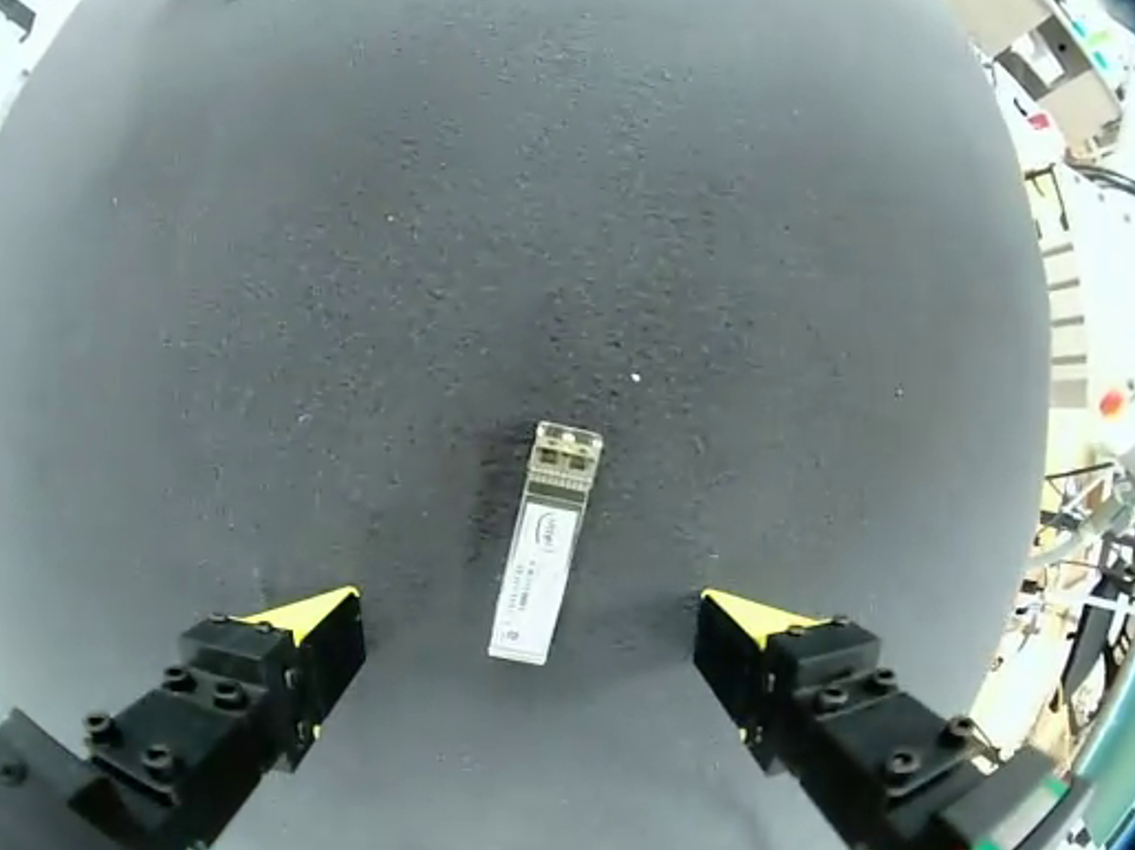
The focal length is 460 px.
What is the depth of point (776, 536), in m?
0.102
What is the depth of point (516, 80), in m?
0.101
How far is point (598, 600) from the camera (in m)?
0.103
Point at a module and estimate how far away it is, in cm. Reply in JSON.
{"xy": [545, 542], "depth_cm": 9.5}
